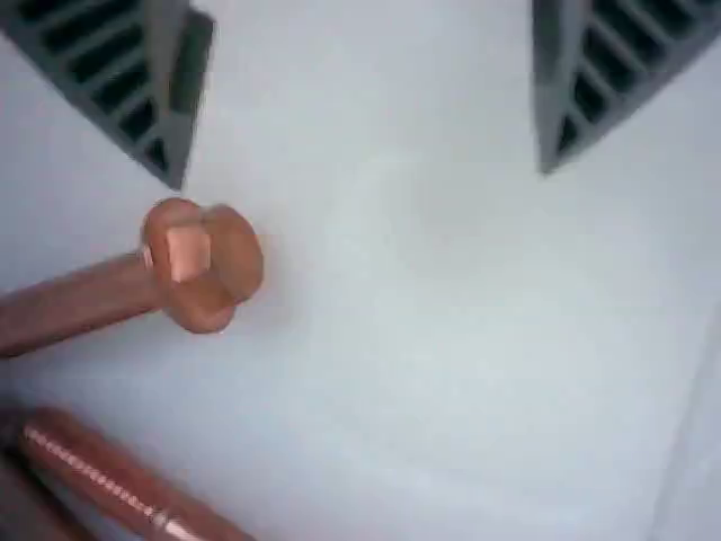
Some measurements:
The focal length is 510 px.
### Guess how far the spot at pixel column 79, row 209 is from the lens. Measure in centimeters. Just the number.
15.2

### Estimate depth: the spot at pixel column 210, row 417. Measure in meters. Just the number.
0.146

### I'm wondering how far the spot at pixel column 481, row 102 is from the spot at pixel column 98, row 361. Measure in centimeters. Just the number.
14.9

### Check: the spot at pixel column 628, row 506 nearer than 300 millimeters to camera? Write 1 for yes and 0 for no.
1

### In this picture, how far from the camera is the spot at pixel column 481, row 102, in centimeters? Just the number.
17.9

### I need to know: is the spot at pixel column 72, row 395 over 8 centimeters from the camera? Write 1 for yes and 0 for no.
1

